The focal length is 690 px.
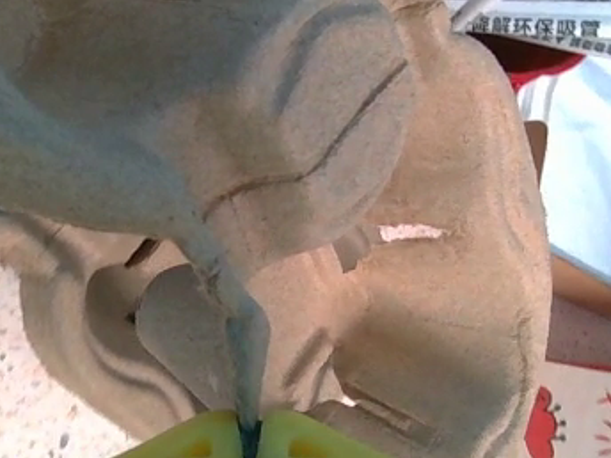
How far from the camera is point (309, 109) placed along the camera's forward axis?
93 millimetres

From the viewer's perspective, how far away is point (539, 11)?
10.01 inches

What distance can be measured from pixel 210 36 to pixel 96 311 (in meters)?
0.139

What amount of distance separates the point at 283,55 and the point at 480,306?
8.9 centimetres

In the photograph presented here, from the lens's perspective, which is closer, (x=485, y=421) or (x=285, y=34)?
(x=285, y=34)

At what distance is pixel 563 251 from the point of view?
34.4 centimetres

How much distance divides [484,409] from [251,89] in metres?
0.103

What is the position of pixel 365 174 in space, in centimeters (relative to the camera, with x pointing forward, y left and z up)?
(10.6, -0.9, 0.8)

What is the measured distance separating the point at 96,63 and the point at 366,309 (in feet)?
0.303

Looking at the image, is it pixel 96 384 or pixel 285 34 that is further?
pixel 96 384

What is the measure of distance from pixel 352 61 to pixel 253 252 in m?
0.031

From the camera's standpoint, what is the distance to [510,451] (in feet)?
0.535

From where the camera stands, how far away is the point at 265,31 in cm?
8.8

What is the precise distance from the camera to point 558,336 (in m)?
0.412

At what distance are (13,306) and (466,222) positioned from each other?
184 mm

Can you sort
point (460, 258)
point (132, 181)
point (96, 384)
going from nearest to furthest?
point (132, 181) → point (460, 258) → point (96, 384)

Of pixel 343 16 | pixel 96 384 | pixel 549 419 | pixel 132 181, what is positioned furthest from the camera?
pixel 549 419

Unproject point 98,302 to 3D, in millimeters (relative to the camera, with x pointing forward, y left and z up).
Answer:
(214, 65, -23)

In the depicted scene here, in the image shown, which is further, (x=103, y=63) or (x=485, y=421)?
(x=485, y=421)

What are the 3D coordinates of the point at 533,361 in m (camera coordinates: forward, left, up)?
(0.162, -0.051, -0.030)

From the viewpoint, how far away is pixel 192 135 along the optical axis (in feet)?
0.284

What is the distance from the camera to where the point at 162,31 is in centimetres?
9.3

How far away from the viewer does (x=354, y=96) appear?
100 mm
